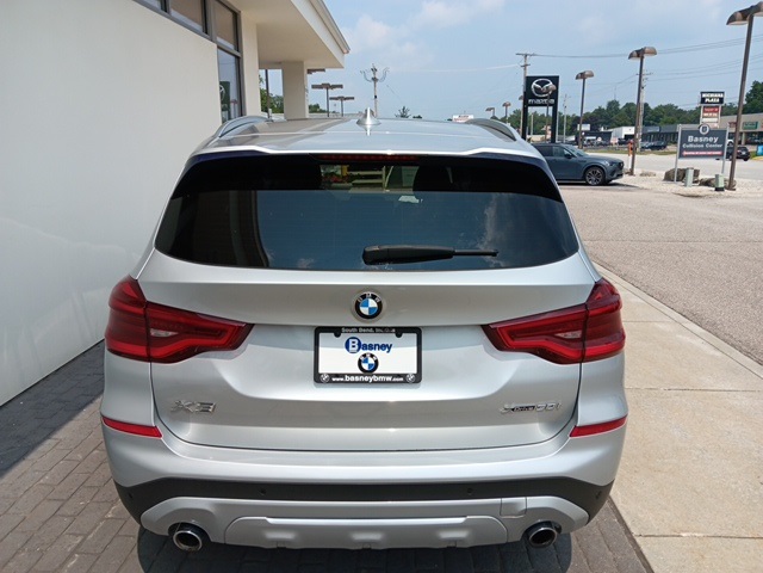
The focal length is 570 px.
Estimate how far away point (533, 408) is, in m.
1.692
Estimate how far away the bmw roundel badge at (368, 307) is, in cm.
161.8
